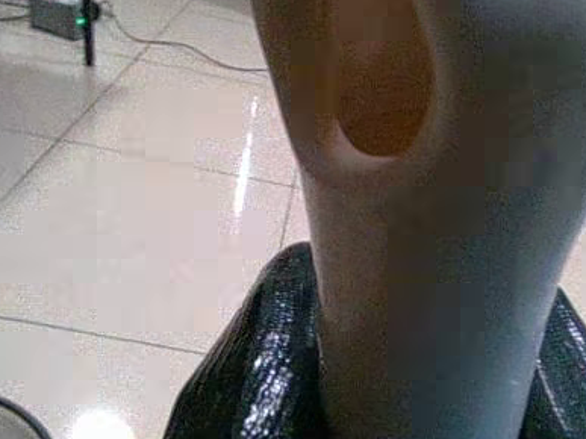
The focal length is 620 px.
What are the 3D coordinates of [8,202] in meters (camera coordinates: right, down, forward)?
(-0.468, -0.029, 1.057)

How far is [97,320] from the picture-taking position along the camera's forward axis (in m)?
0.90

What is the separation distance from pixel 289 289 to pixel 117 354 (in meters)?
0.84

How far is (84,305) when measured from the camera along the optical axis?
91.5cm

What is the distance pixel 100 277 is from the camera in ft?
3.15

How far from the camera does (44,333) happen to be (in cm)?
87.0

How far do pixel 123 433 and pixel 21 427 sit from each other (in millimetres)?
273

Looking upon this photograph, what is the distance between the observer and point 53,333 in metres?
0.87

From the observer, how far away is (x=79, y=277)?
3.130 feet

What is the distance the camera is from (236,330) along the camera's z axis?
77mm

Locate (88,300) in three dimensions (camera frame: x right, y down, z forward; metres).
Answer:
(-0.295, 0.118, 0.924)

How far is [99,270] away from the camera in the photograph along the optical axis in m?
0.97

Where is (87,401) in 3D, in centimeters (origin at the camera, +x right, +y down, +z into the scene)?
(-25.8, 23.1, 80.2)

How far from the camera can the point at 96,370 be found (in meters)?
0.84
